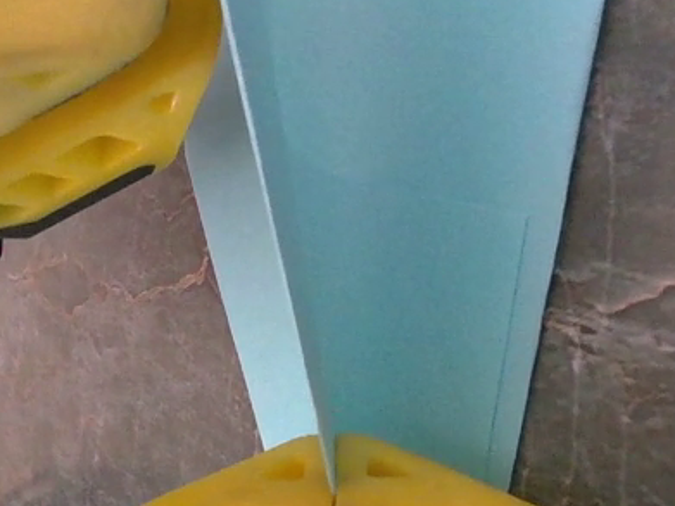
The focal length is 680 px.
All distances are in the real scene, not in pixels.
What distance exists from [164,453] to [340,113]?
100 millimetres

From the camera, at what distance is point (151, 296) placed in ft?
0.546

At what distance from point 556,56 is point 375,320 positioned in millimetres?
41

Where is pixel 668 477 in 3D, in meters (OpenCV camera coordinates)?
(0.035, 0.024, 0.072)

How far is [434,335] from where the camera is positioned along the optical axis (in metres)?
0.089

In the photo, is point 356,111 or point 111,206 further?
point 111,206

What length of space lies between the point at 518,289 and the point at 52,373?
0.175 m

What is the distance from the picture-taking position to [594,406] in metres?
0.079

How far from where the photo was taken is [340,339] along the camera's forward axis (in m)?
0.093

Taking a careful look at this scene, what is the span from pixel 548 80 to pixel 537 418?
4.2cm

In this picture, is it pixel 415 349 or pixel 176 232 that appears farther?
pixel 176 232

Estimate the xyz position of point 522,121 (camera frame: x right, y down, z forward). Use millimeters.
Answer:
(23, -17, 84)

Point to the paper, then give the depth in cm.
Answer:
(416, 64), 8.8 cm

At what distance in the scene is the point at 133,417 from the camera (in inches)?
6.64

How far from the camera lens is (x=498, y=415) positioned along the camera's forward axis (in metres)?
0.087

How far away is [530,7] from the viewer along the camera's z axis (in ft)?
0.271

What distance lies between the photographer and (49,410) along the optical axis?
0.707 ft

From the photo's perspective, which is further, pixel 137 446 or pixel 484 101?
pixel 137 446
